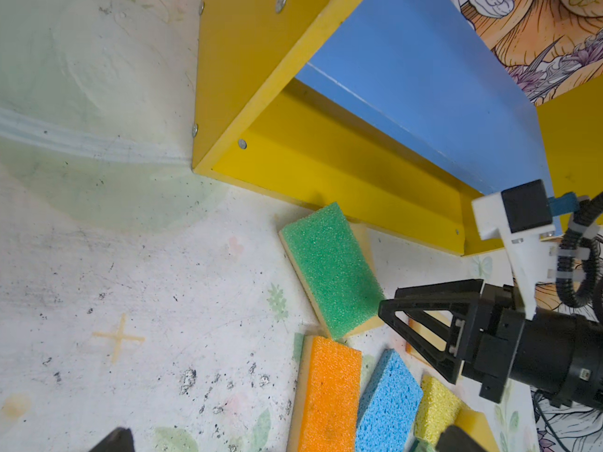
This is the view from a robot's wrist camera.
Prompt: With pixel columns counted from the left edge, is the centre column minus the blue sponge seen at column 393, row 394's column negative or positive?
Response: negative

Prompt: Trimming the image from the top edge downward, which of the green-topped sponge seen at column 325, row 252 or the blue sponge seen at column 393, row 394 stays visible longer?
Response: the blue sponge

